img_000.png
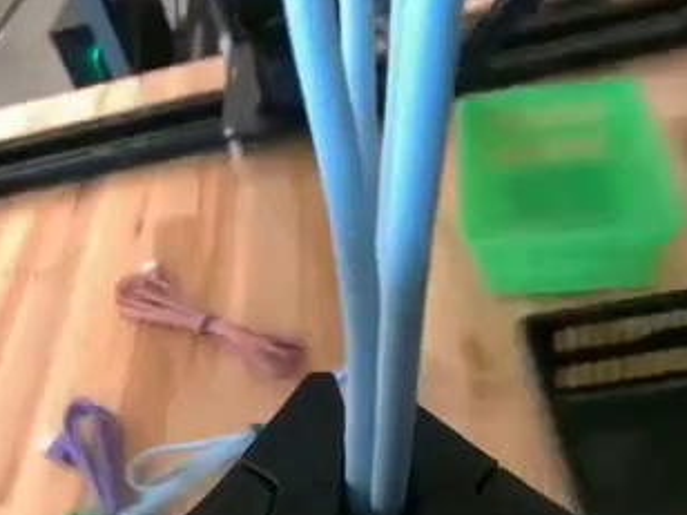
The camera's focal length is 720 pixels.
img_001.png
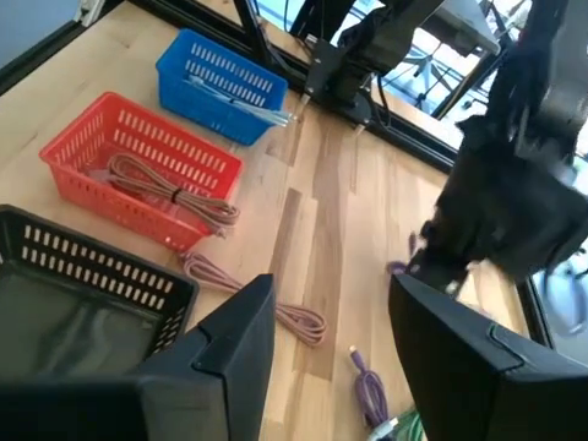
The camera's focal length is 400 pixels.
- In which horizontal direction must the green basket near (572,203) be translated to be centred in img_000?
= left
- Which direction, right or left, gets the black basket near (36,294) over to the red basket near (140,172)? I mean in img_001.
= right
